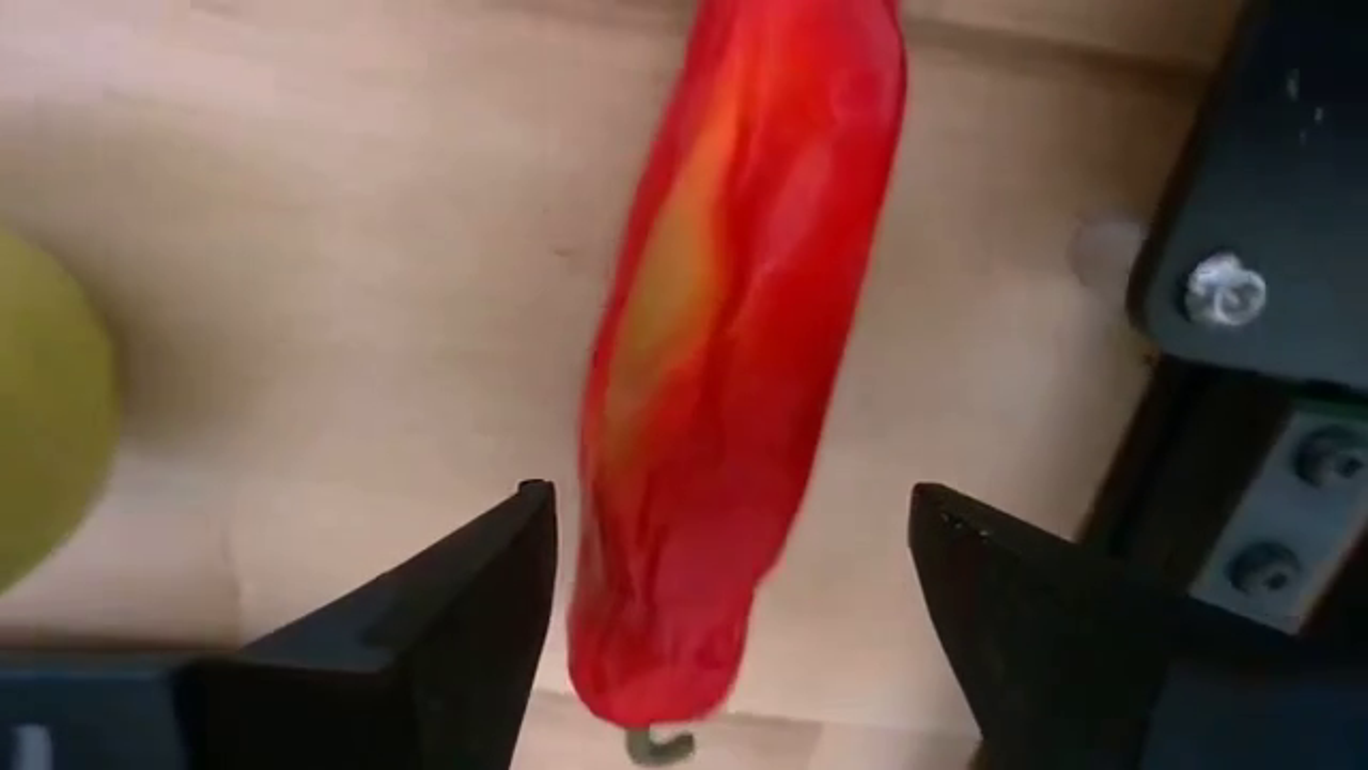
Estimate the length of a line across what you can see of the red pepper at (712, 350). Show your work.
True size: about 3.3 cm
Opposite edges: (603, 320), (833, 384)
Size in the image = sqrt((833 - 603)^2 + (384 - 320)^2) = 239 px
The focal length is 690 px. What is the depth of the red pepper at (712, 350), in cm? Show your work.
Distance from the camera = focal length * true size / size in the image = 690 * 3.3 / 239 = 9.5 cm
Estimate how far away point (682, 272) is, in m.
0.088
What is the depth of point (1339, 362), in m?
0.094
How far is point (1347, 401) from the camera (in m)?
0.099
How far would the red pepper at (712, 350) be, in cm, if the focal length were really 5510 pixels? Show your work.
Distance from the camera = focal length * true size / size in the image = 5510 * 3.3 / 239 = 76.1 cm
